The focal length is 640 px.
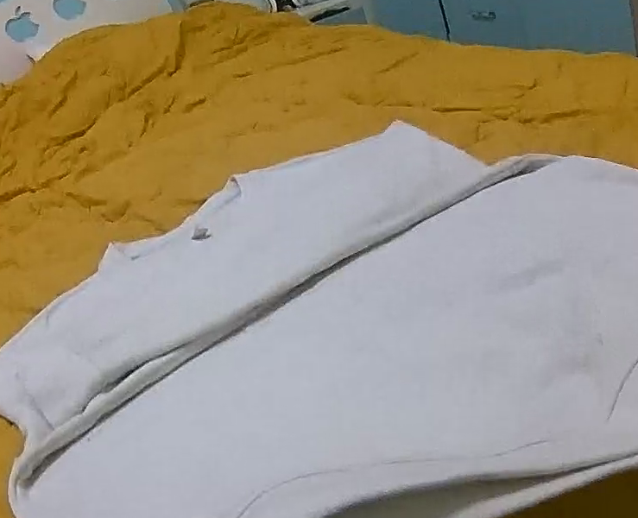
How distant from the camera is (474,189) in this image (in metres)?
0.528

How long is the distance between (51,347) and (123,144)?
2.253 feet

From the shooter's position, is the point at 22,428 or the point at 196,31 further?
the point at 196,31

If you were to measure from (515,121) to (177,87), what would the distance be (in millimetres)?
861

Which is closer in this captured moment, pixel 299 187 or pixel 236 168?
pixel 299 187

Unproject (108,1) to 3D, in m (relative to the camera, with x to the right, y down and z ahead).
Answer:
(-0.660, -0.884, 1.943)

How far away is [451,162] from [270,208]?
0.592 ft

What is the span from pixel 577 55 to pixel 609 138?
0.332 metres

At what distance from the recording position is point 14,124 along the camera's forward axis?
1446 mm

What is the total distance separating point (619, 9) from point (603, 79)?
45.20 inches

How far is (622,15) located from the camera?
158.7 centimetres

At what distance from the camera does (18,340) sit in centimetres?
55.3

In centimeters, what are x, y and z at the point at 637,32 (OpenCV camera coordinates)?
(89.1, -67.3, 158.1)

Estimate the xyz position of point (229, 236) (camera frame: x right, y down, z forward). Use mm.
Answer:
(-85, -23, 613)

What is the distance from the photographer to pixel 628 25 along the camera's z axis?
1.585 m

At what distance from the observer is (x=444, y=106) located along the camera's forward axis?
2.482 ft

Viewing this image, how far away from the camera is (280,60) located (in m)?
1.270

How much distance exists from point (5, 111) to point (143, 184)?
2.821 ft

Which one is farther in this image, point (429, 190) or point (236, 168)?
point (236, 168)

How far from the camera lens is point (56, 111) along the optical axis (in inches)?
56.99

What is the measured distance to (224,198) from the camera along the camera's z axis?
0.698m

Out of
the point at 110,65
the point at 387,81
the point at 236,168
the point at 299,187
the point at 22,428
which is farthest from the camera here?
the point at 110,65

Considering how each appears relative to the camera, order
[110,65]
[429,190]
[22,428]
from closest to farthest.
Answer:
[22,428] < [429,190] < [110,65]
